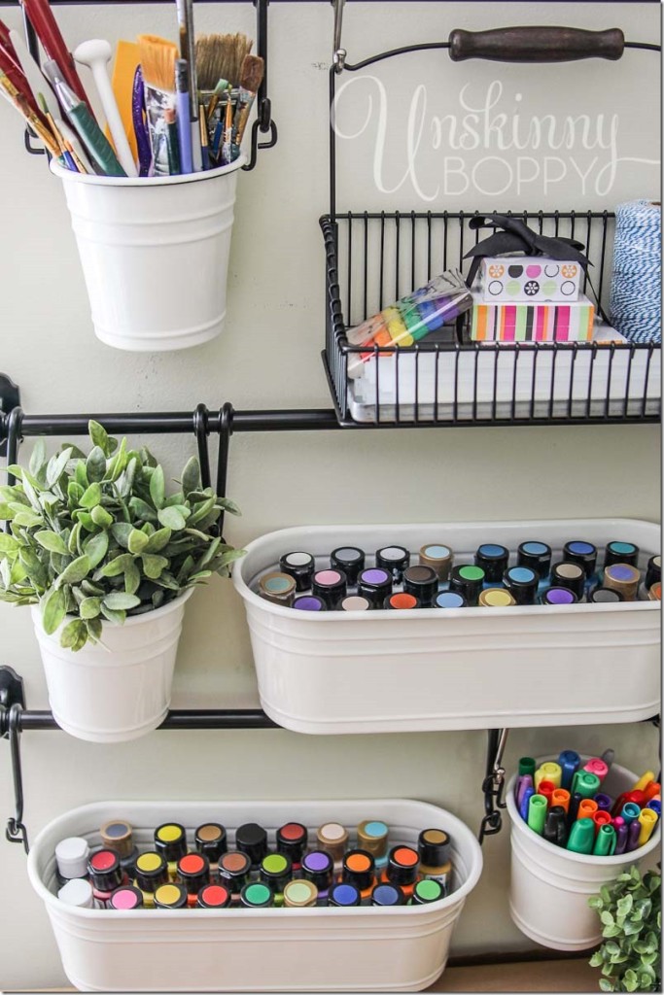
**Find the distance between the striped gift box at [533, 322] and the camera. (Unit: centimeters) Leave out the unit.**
114.6

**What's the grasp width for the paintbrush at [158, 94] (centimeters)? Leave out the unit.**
2.8

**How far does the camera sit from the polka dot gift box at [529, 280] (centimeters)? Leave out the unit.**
114.0

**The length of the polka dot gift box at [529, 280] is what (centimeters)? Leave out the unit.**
7.4

